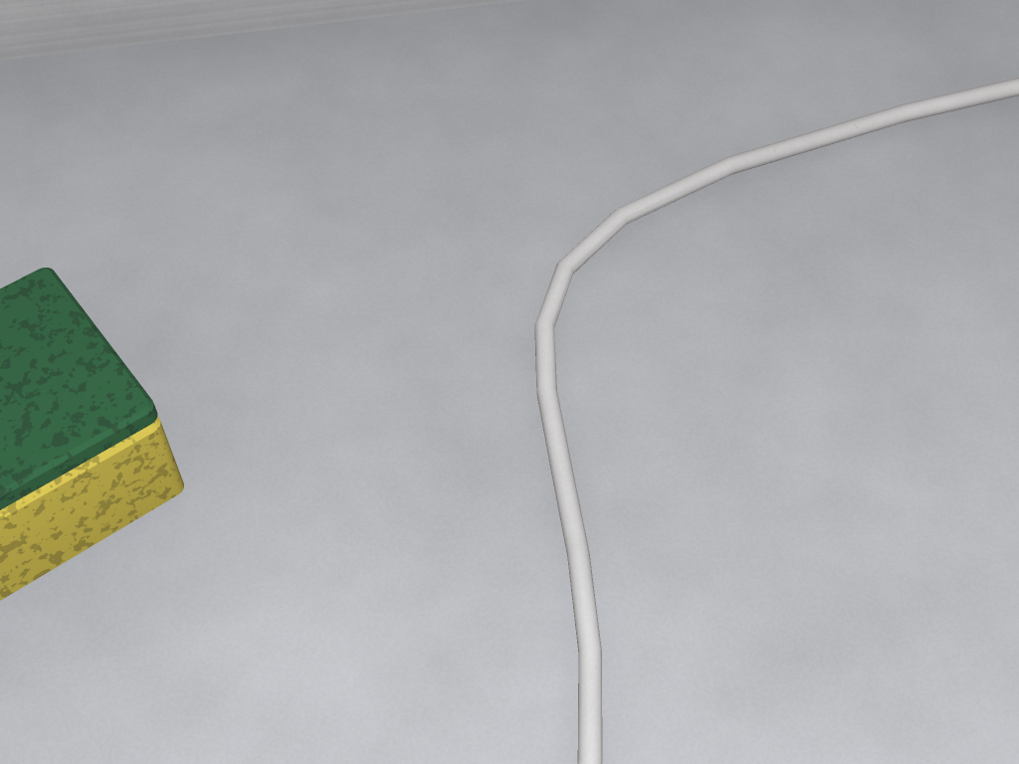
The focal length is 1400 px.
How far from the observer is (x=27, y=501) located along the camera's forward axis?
31.1 cm

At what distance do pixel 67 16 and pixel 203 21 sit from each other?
4.2 cm

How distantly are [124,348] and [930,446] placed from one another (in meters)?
0.212

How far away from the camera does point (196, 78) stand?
1.440 feet

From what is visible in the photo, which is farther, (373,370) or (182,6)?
(182,6)

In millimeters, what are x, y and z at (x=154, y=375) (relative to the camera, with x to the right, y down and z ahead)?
(-94, -2, 369)

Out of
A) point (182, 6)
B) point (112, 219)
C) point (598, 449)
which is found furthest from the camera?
point (182, 6)

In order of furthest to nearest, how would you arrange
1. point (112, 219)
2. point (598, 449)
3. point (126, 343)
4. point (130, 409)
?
point (112, 219) > point (126, 343) > point (598, 449) > point (130, 409)

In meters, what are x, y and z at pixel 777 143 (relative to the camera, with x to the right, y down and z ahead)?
(0.079, -0.070, 0.410)

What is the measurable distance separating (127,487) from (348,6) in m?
0.193

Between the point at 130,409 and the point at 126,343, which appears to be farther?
the point at 126,343

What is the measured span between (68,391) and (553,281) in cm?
13.1

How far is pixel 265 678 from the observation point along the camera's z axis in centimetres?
31.6

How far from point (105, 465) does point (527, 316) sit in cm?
12.0

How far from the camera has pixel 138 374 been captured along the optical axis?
36.9 cm

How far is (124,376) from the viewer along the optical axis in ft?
1.056

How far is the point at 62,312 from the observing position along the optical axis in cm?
33.4

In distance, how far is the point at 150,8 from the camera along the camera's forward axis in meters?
0.439

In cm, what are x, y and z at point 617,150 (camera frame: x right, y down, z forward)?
(3.2, -6.9, 41.7)

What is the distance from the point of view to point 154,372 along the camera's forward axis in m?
0.369

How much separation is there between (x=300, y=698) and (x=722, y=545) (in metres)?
0.105

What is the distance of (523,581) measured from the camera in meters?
0.330
